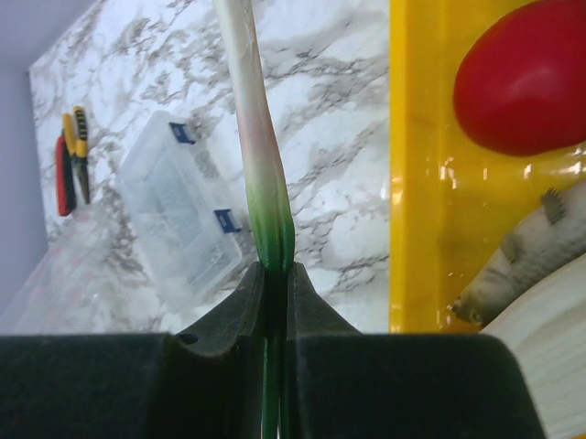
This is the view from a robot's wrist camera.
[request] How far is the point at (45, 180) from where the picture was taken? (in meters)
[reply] 0.728 m
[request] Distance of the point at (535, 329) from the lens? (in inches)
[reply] 6.6 in
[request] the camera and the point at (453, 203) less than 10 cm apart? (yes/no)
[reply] No
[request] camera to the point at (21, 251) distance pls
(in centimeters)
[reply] 74.9 cm
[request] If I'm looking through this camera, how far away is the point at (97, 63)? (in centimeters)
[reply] 56.3 cm
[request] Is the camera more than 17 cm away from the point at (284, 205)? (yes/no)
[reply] No
